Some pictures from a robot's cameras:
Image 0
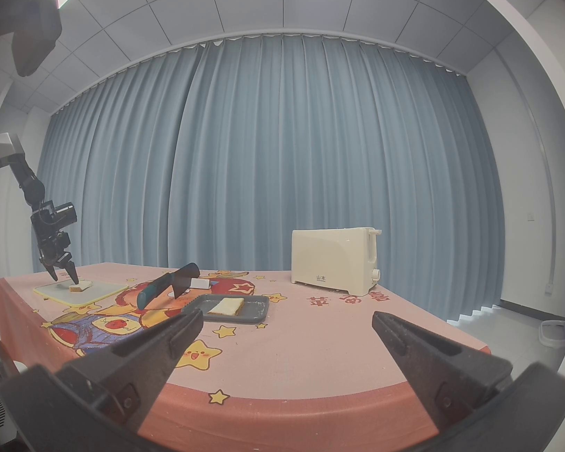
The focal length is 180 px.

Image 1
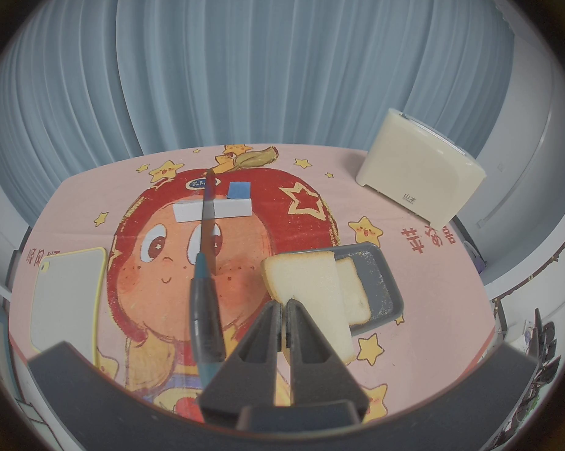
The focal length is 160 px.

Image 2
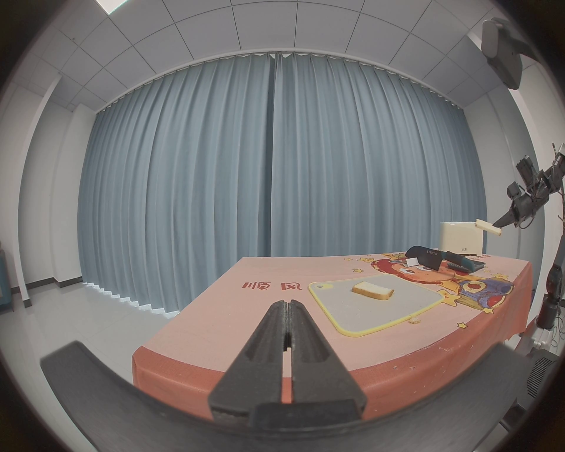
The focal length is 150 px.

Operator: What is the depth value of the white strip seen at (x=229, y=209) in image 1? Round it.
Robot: 0.2 meters
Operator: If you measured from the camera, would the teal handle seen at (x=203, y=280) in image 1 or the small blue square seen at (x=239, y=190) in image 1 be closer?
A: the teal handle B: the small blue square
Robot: A
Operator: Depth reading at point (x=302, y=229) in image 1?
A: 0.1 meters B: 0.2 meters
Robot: B
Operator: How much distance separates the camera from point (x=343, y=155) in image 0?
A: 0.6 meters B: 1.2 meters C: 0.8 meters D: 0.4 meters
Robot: B
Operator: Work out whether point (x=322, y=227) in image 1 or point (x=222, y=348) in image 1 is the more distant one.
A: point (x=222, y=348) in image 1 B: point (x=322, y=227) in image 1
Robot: B
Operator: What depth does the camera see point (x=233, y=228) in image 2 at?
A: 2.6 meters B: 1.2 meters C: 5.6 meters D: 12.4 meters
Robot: B
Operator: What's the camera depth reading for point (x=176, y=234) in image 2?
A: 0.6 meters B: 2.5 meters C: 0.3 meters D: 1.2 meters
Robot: D
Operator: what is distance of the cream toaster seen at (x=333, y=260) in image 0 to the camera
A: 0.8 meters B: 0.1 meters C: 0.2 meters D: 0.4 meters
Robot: D
